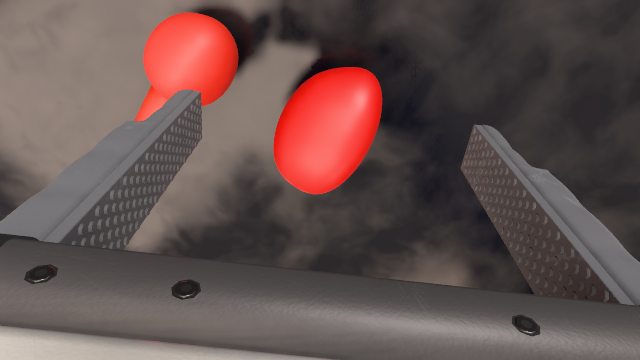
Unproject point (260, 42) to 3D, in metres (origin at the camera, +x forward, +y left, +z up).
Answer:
(0.267, 0.037, 0.086)

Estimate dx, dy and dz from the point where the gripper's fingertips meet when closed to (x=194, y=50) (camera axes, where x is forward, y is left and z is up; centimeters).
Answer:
(1.5, 7.3, 4.4)

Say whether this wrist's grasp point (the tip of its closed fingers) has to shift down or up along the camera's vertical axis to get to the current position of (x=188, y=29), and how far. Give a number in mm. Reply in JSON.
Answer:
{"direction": "up", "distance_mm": 55}

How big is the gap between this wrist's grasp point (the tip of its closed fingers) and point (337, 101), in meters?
0.037

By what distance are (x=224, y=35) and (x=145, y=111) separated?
7.2 centimetres

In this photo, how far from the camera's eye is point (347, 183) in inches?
12.34

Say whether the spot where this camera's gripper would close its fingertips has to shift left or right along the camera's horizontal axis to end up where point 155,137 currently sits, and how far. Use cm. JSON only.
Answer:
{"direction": "left", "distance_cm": 6.5}

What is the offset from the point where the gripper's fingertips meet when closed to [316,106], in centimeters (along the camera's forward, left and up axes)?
(3.3, 0.9, 1.8)

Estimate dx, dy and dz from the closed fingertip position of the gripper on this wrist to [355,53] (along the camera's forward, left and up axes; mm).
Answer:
(62, -15, 56)

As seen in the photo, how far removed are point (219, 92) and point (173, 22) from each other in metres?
0.044

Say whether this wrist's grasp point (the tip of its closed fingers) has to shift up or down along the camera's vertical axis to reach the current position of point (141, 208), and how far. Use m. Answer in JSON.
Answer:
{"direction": "down", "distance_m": 0.033}

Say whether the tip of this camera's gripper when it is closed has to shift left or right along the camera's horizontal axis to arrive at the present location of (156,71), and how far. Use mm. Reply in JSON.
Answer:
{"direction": "left", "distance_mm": 95}

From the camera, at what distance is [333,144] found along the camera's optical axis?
239mm

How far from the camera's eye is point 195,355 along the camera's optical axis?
0.197 feet

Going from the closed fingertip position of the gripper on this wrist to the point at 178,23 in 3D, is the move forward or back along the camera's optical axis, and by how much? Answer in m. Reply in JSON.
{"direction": "forward", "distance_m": 0.021}

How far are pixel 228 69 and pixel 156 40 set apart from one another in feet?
0.132

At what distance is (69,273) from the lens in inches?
2.84

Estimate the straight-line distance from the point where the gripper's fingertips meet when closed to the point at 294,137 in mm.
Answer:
45

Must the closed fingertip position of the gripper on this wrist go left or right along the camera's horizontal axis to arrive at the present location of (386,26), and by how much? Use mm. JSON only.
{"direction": "right", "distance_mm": 33}

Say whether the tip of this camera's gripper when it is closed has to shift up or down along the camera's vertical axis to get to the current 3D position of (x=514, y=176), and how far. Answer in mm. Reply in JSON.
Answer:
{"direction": "down", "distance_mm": 22}
